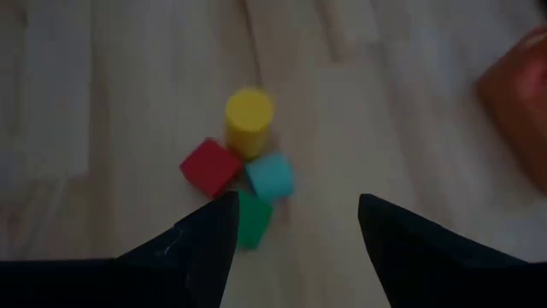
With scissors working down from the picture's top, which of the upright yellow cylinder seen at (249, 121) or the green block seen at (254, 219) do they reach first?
the upright yellow cylinder

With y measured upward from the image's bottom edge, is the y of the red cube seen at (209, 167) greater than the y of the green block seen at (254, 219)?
yes

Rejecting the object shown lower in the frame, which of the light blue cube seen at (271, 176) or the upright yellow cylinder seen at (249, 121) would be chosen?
the upright yellow cylinder

